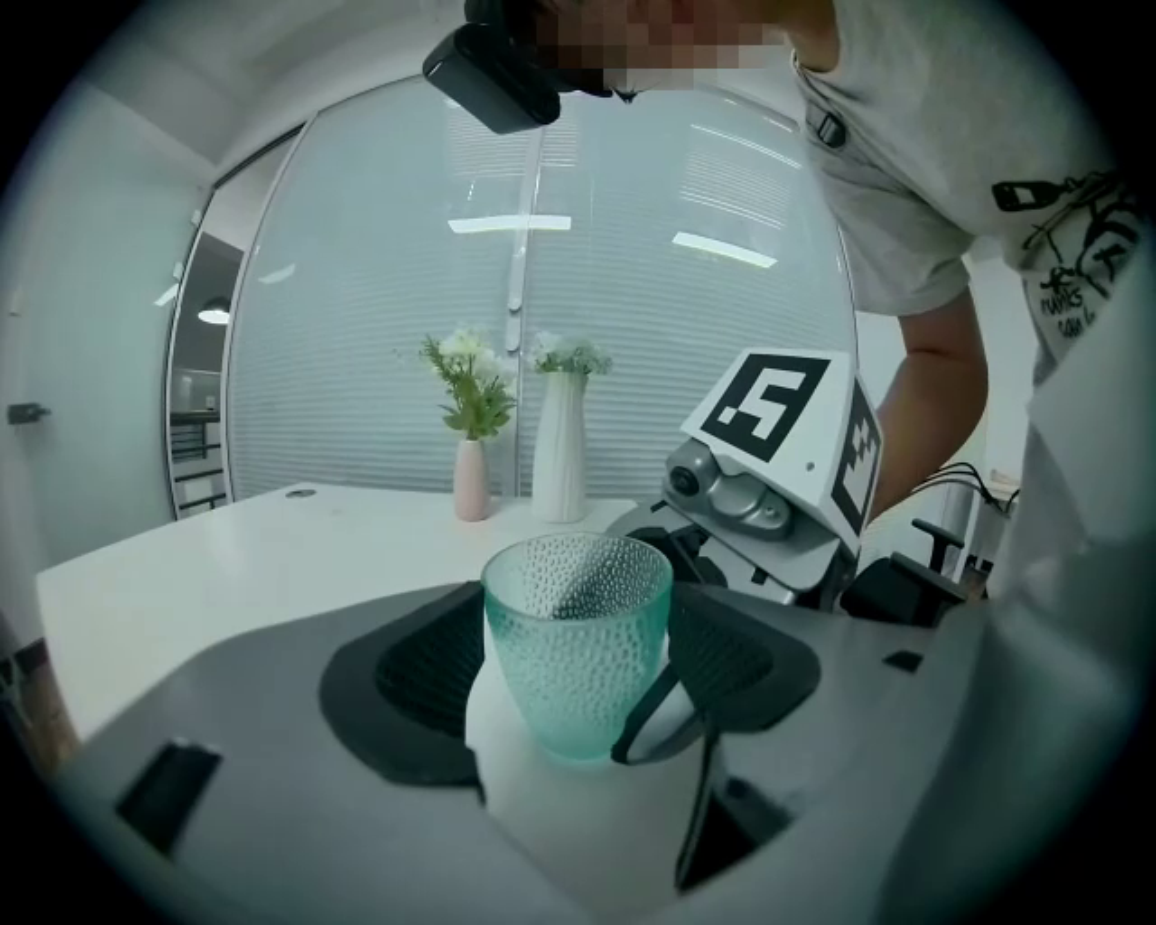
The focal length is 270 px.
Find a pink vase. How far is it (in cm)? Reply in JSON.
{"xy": [472, 483], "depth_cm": 40.6}
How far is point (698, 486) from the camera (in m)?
0.135
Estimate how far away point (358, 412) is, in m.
0.582
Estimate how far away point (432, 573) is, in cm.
25.8
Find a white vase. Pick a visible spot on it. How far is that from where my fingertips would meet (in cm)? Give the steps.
Where the fingertips would meet: at (598, 584), depth ≈ 11.0 cm
White vase: at (560, 450), depth ≈ 42.0 cm
Forward = object depth - fingertip depth = 42.0 - 11.0 = 31.0 cm
Right of the fingertips ≈ -3.8 cm
Down from the fingertips ≈ -6.6 cm
Distance = √(forward² + right² + down²) = √(31.0² + (-3.8)² + (-6.6)²) = 31.9 cm
